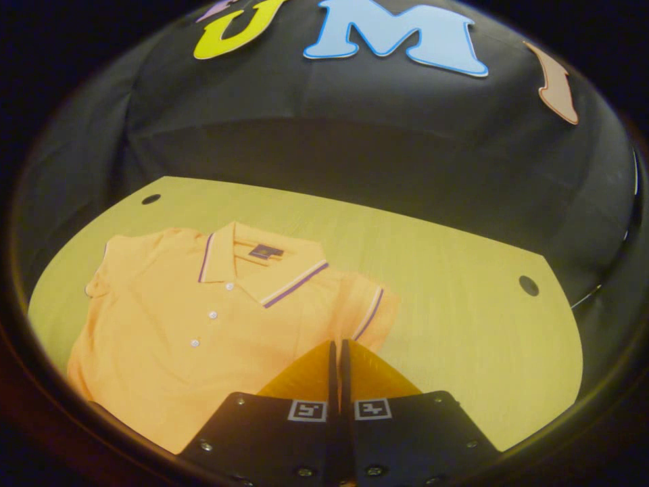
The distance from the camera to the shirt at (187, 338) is 169 millimeters.
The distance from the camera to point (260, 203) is 403 millimeters.
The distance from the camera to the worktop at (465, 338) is 186 millimeters.
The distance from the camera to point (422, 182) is 371 millimeters.
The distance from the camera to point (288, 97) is 333 millimeters.
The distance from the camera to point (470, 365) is 156 millimeters.
